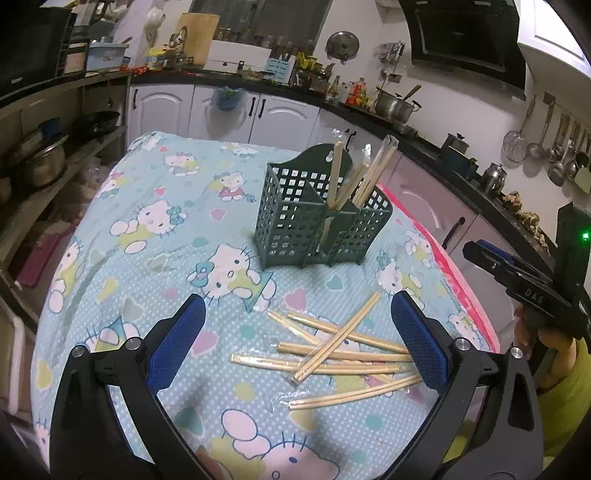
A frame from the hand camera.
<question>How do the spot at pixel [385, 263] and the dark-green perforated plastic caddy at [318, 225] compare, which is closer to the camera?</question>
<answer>the dark-green perforated plastic caddy at [318, 225]</answer>
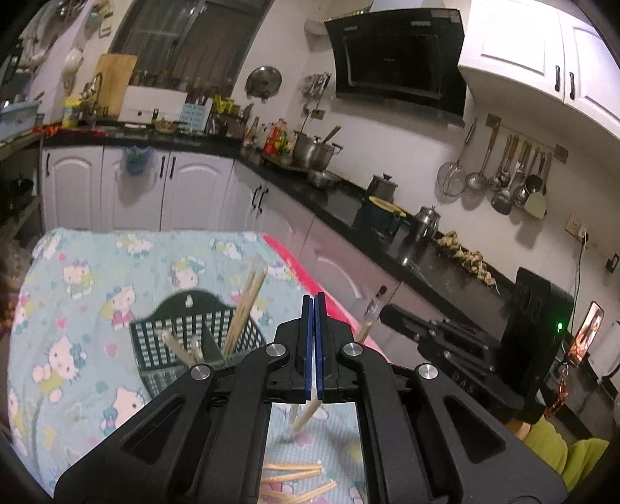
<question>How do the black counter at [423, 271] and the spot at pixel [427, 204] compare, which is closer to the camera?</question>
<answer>the black counter at [423, 271]</answer>
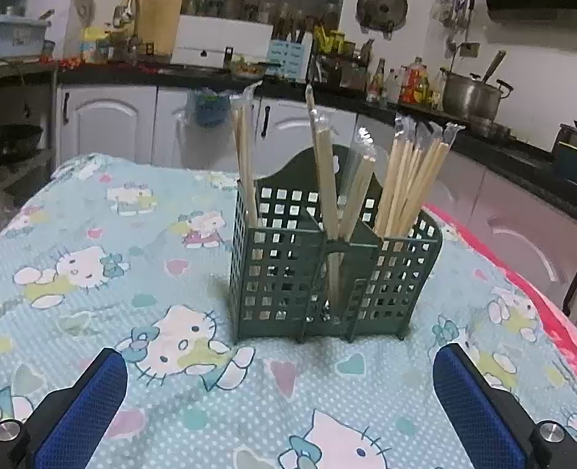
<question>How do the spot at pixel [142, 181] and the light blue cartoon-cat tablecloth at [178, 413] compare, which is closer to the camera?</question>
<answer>the light blue cartoon-cat tablecloth at [178, 413]</answer>
